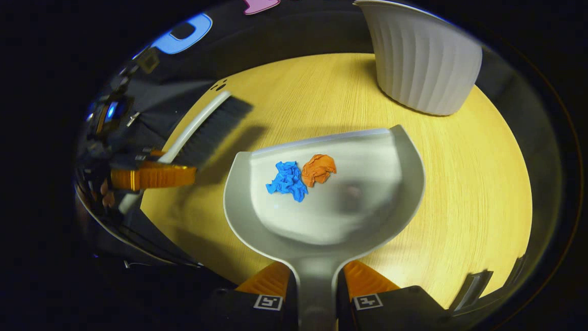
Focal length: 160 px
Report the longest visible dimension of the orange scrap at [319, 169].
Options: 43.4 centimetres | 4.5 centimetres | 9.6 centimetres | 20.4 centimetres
4.5 centimetres
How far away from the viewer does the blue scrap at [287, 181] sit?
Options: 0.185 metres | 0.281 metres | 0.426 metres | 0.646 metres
0.185 metres
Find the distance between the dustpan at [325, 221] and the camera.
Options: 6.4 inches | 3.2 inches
6.4 inches
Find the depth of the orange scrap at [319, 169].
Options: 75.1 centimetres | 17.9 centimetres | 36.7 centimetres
17.9 centimetres
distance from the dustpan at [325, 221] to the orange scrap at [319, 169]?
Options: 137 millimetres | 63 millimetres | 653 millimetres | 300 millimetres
63 millimetres
